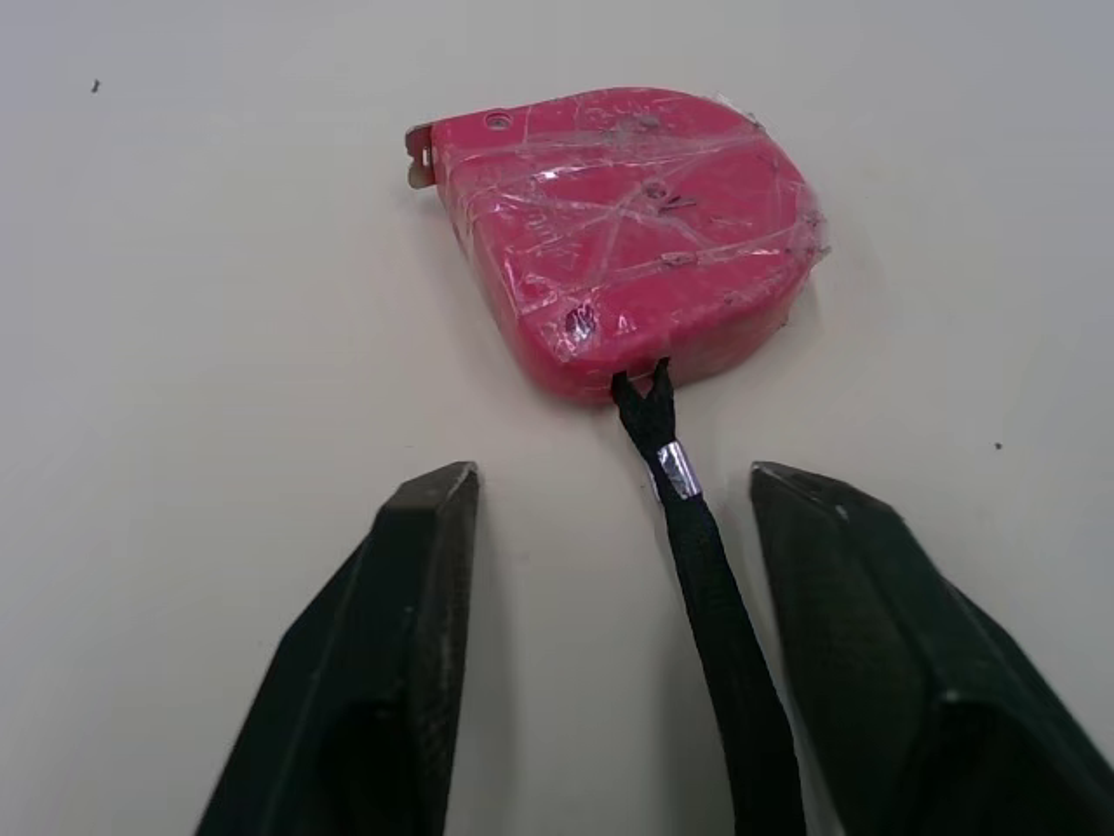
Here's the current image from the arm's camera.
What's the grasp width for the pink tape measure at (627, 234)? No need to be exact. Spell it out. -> Six centimetres
